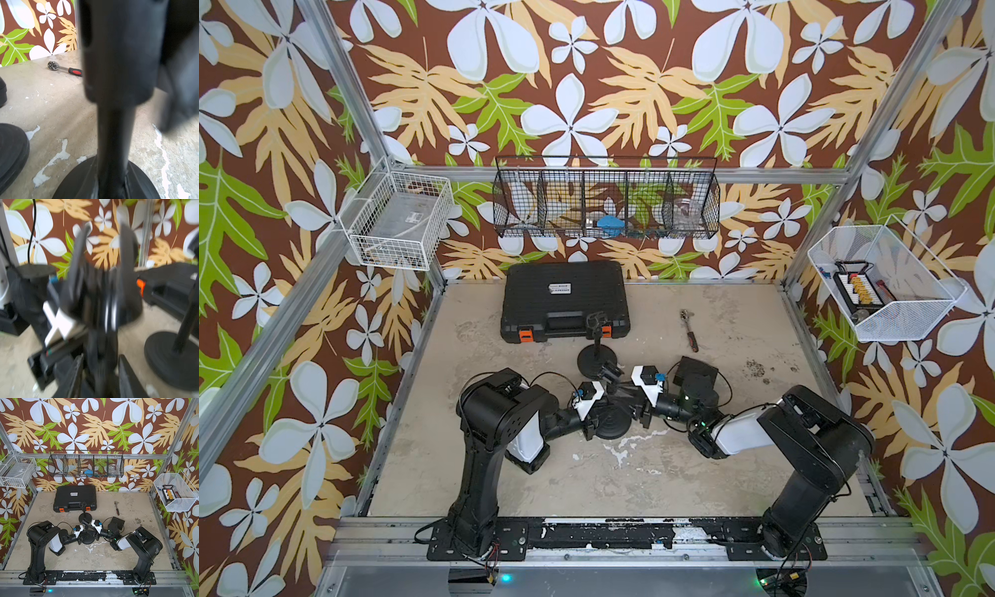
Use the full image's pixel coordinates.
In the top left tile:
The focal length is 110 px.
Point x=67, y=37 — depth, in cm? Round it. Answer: 68
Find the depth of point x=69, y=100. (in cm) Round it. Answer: 27
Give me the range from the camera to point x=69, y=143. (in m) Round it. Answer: 0.18
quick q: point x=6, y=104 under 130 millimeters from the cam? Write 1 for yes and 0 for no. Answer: 0
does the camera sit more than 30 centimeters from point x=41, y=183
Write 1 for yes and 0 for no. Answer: 0
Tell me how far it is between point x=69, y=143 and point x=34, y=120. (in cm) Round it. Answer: 8
